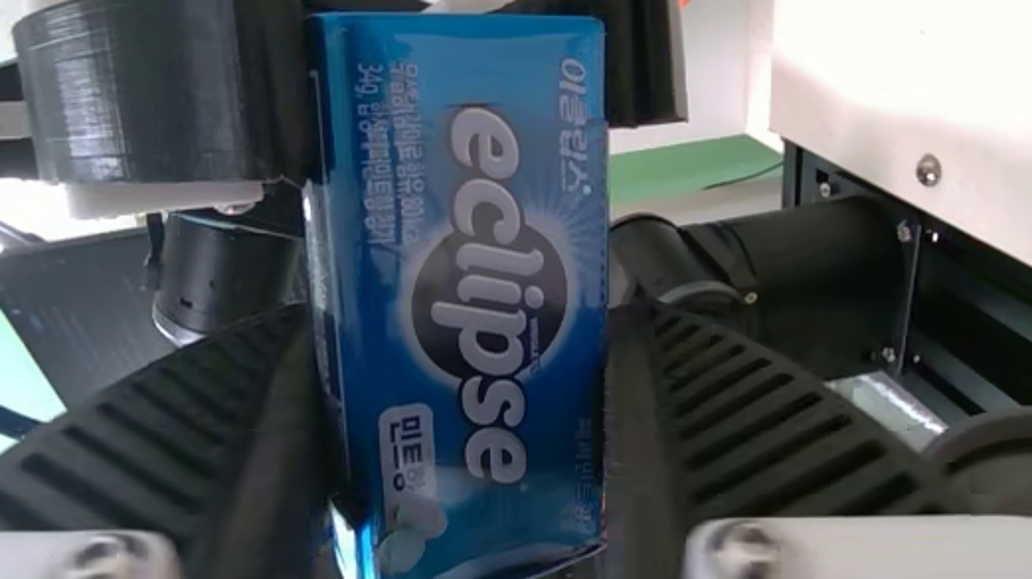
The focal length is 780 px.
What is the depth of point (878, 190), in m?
0.416
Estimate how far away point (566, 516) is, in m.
0.105
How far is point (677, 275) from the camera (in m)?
0.392
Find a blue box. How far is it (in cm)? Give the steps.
Position in the image: (459, 192)
Edges: (319, 312), (603, 312)
Apparent span = 603 - 319 = 284 px
Actual span ~ 3.6 cm
Distance = focal length * actual span / apparent span = 780 * 3.6 / 284 = 9.9 cm
